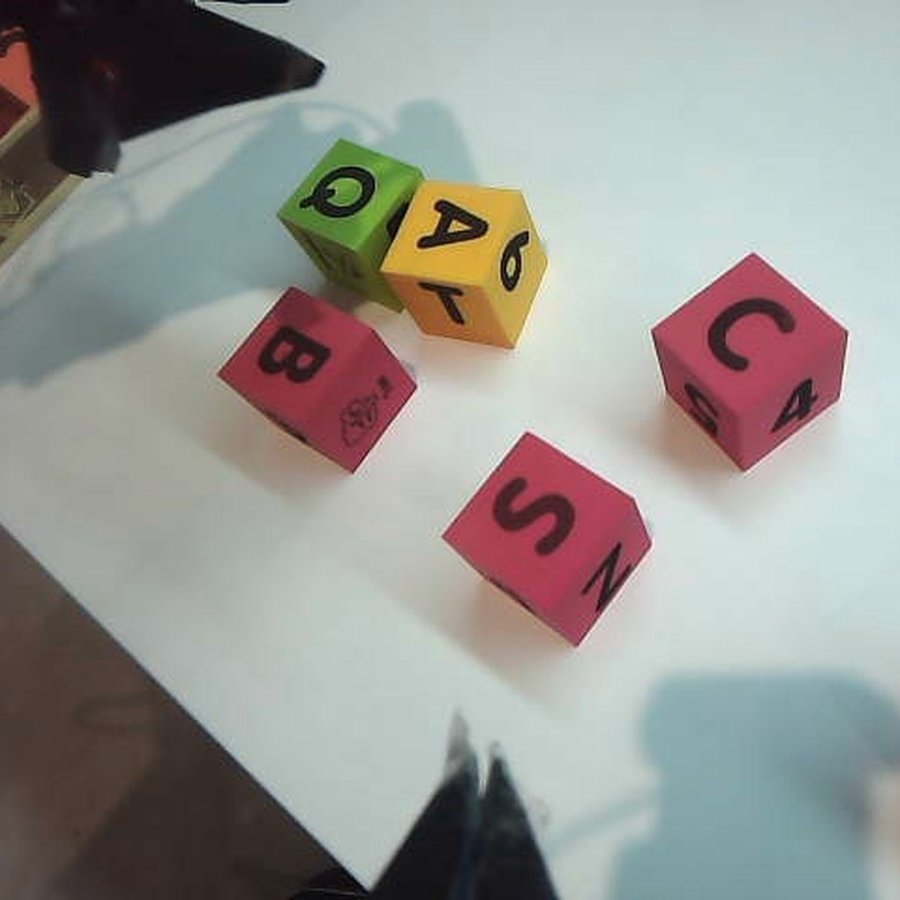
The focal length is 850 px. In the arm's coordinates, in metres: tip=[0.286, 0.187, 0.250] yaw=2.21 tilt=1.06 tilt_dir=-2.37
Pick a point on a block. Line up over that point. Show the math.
Block: at (465, 263)
Where the gripper would land: (684, 874)
Offset right in the picture ≈ -0.075 m
Offset up in the picture ≈ 0.225 m
Picture right, in the arm's axes = (cos(yaw), sin(yaw)) = (cos(2.21), sin(2.21)) = (-0.597, 0.803)
Picture up, in the arm's axes = (-sin(yaw), cos(yaw)) = (-0.803, -0.597)
Move = offset right × picture right + offset up × picture up = -0.075 × (-0.597, 0.803) + 0.225 × (-0.803, -0.597) = (-0.136, -0.195) m
Target = tip + move = (0.286, 0.187) + (-0.136, -0.195) = (0.150, -0.008) m
Distance to move = √((-0.136)² + (-0.195)²) = 0.238 m
Lined up to begin with (within 0.02 m)? 0.238 ≥ 0.02, so no
